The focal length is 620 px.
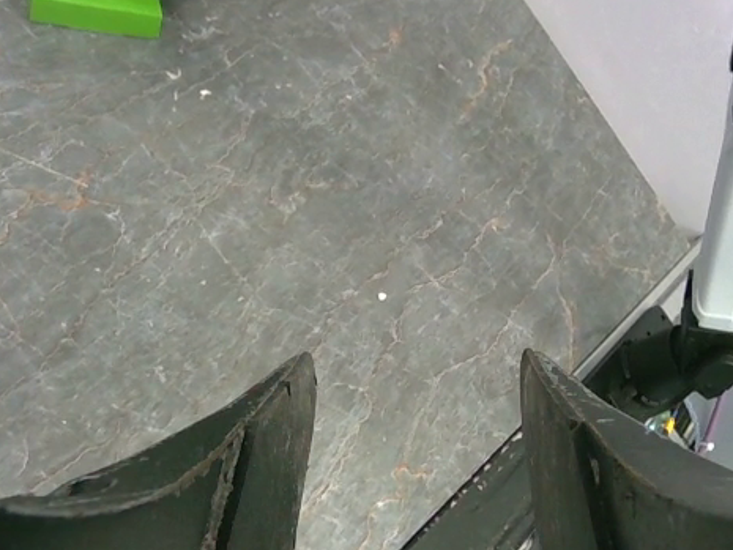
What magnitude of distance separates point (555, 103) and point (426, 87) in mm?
200

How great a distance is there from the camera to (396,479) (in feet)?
1.39

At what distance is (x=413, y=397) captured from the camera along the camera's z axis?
45.8 cm

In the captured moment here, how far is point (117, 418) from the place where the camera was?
0.36 m

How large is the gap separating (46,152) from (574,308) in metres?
0.46

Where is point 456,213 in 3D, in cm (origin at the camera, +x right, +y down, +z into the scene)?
(8.3, -5.6, 56.1)

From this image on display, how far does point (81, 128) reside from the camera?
418mm

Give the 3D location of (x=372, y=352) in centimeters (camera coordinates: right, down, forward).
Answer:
(0.5, 5.7, 45.8)

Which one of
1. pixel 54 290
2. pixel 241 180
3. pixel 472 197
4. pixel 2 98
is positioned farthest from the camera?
pixel 472 197

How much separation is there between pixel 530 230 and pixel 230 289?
316mm

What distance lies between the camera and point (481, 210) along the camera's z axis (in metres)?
0.58

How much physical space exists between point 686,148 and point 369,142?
0.45 meters

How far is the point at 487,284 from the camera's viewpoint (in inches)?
21.43

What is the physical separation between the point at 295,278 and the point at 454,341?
142 millimetres

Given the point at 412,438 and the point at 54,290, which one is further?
the point at 412,438

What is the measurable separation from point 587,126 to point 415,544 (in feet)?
1.79

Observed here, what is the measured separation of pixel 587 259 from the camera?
632 mm

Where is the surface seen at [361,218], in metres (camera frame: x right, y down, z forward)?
(-0.003, -0.046, 0.504)

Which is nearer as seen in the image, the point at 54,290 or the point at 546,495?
the point at 546,495

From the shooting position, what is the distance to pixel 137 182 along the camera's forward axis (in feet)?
1.39

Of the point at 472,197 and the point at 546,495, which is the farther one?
the point at 472,197

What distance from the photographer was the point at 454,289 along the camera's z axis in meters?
0.52

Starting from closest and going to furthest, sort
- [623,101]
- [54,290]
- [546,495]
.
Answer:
[546,495], [54,290], [623,101]
